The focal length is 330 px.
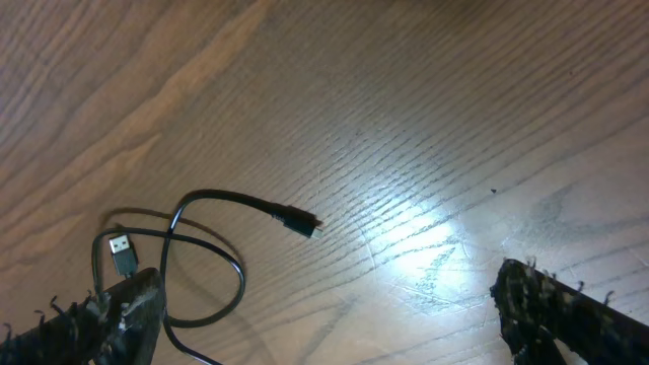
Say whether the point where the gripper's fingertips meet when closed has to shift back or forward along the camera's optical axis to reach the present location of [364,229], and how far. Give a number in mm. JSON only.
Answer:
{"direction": "forward", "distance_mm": 130}

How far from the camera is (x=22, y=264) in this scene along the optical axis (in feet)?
0.975

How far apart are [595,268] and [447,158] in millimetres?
121

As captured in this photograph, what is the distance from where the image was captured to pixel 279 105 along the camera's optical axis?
0.203 m

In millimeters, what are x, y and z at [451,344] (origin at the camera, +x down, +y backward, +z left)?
(124, -249, -99)

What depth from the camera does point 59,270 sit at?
0.957 feet

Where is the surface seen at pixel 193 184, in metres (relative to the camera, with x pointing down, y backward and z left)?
(0.002, -0.234, 0.091)

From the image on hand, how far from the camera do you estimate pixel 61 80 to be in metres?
0.221

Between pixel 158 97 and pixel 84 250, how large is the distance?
0.161m

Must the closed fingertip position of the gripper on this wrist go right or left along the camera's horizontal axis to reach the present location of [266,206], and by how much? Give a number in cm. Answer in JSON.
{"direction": "left", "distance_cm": 3.9}

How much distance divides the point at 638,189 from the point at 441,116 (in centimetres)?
11.9

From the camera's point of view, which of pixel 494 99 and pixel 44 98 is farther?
pixel 44 98

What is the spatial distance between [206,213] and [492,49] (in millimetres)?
210

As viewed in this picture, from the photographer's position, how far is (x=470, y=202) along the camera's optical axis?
0.205m

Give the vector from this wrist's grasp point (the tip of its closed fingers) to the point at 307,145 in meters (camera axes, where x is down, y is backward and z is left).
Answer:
(-0.057, -0.114, 0.009)

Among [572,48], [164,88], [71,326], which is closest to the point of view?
[71,326]

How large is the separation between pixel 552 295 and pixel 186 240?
0.240m

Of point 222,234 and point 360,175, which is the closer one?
point 360,175

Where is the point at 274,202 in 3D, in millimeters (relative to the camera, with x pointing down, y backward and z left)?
(15, -228, 33)

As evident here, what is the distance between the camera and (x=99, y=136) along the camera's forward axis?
0.763 feet

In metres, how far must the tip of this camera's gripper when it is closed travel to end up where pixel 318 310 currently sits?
0.177

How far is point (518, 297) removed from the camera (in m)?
0.084

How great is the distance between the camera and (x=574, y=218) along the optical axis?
198mm

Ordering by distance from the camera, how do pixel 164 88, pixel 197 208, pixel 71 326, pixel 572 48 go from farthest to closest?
pixel 197 208 > pixel 164 88 > pixel 572 48 > pixel 71 326

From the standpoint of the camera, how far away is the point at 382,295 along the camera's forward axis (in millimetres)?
243

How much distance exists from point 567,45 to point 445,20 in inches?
2.44
